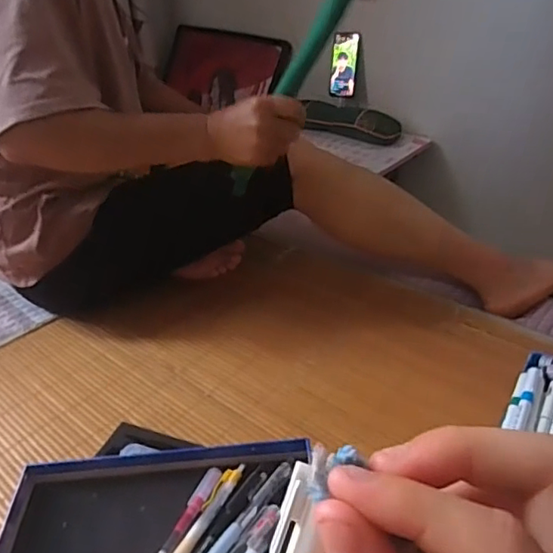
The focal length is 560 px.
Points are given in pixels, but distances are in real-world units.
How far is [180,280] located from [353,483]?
2.646 ft

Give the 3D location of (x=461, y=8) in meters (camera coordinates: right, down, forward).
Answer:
(0.463, -0.672, 1.397)

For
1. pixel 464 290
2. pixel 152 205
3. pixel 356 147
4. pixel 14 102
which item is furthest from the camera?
pixel 356 147

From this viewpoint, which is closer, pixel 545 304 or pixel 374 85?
pixel 545 304

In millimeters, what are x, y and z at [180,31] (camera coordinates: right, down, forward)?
(-320, -814, 1849)

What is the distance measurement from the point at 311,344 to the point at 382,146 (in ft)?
2.672

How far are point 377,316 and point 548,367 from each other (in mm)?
234

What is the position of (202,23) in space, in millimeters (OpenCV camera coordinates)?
(-246, -835, 1841)

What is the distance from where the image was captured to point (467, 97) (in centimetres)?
150.2

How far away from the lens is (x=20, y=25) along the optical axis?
0.599 metres

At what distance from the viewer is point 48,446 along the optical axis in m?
0.650

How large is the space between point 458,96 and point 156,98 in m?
0.857

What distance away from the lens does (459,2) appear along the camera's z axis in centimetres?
139.1

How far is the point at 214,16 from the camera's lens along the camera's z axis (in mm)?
1800

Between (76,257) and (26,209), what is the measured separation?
0.133 meters

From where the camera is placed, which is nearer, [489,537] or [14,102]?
[489,537]

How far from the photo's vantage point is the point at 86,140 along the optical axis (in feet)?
2.115

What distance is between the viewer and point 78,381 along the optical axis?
72.7 centimetres

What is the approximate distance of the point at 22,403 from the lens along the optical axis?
703 mm

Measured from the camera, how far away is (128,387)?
711 millimetres

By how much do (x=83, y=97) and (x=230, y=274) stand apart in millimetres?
370

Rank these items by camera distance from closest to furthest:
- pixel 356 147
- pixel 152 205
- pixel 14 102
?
pixel 14 102 < pixel 152 205 < pixel 356 147
